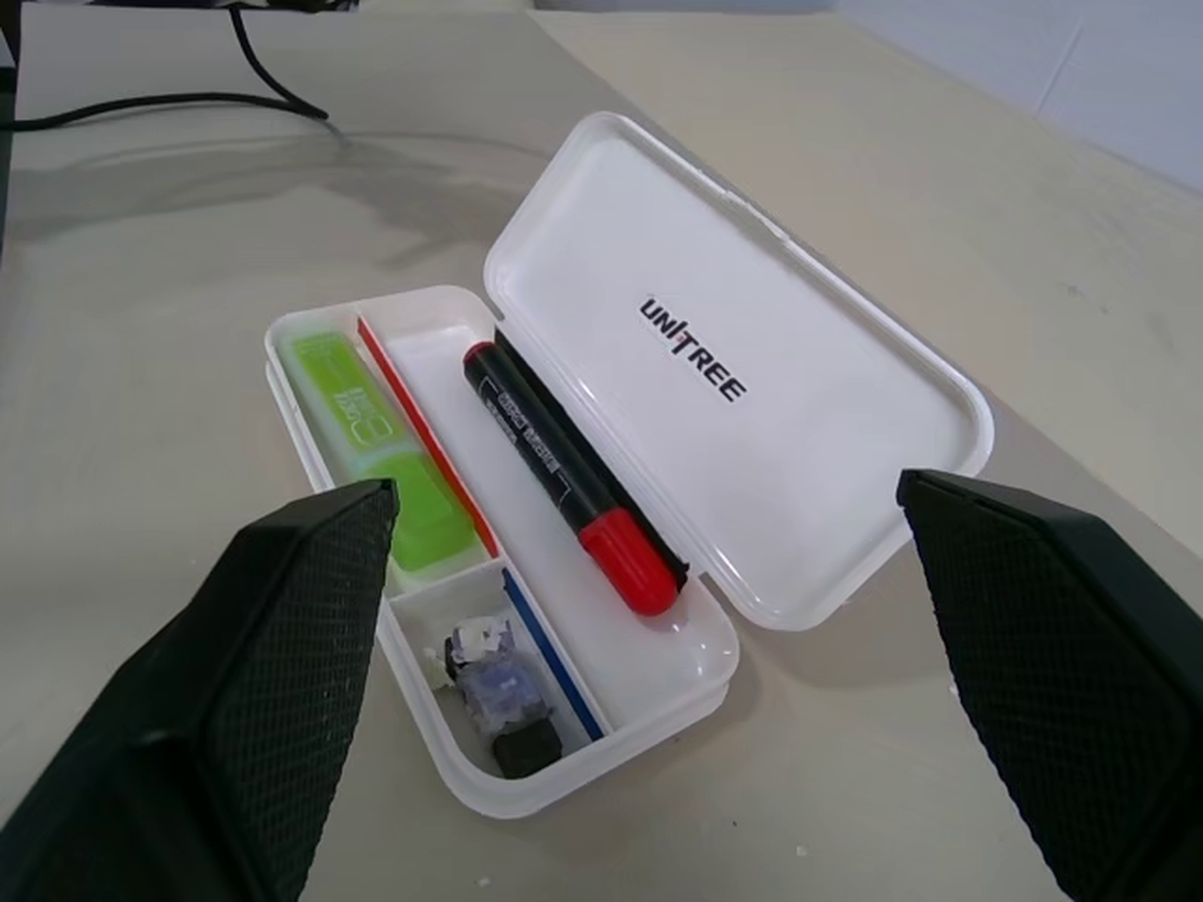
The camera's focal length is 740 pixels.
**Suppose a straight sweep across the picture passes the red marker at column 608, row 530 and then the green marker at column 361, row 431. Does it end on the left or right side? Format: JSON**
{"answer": "left"}

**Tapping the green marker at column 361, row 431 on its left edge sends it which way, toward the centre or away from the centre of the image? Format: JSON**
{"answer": "toward the centre"}

